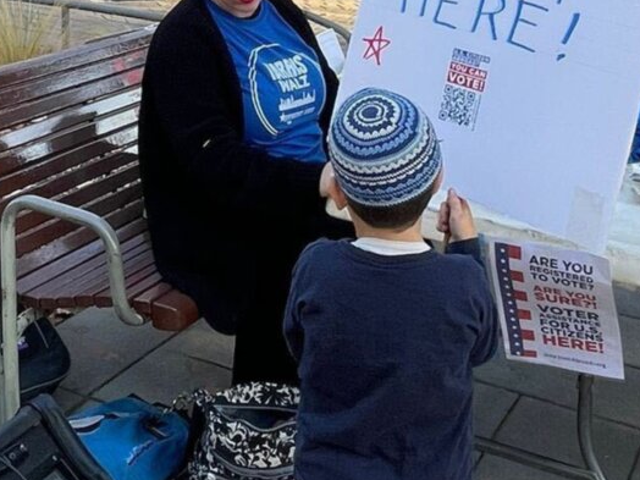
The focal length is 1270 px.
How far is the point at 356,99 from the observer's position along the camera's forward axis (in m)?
2.21

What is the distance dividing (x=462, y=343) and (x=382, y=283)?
0.55 feet

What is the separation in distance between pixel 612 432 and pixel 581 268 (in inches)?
44.9

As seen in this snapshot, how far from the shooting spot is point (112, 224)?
3910 millimetres

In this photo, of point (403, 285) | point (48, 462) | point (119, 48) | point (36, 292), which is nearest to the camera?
point (403, 285)

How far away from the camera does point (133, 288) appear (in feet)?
11.0

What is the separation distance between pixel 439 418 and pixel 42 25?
461 cm

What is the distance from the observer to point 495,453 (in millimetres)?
3342

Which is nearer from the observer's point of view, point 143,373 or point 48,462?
point 48,462

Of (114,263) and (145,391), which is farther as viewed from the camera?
(145,391)

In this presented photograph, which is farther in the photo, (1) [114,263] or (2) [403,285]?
(1) [114,263]

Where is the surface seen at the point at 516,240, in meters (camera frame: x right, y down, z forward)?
(0.42, 0.00, 2.78)

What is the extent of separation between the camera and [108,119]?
418 centimetres

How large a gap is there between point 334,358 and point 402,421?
0.52 ft

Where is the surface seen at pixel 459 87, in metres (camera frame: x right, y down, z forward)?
(0.32, -0.35, 2.91)

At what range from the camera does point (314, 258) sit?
2.27 m

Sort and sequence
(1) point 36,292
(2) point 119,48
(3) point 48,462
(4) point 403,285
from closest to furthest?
(4) point 403,285 → (3) point 48,462 → (1) point 36,292 → (2) point 119,48

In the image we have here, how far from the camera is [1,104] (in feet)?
12.3

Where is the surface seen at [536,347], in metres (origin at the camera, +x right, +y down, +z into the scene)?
(0.48, 0.24, 2.89)

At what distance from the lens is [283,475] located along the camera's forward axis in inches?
122

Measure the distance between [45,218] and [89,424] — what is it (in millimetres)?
802

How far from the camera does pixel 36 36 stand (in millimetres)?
6203

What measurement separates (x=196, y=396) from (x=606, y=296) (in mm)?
1173
